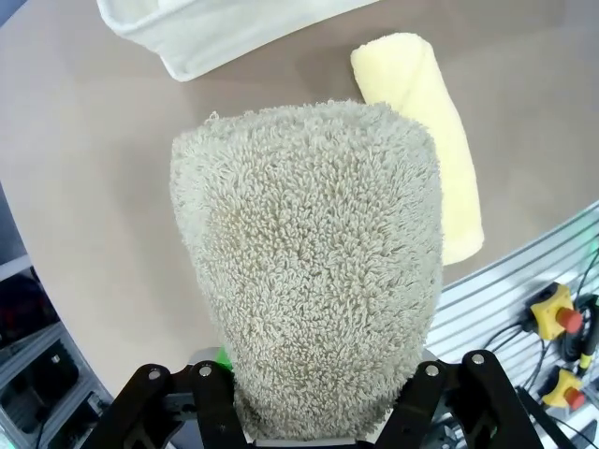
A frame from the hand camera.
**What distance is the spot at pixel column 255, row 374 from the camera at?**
Its depth is about 86mm.

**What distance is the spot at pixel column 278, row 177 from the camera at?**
Its depth is about 75mm.

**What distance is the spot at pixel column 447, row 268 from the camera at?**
Its depth is about 353mm.

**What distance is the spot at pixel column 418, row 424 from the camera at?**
Its depth is about 75mm.

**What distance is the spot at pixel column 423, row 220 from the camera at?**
Its depth is about 82mm.

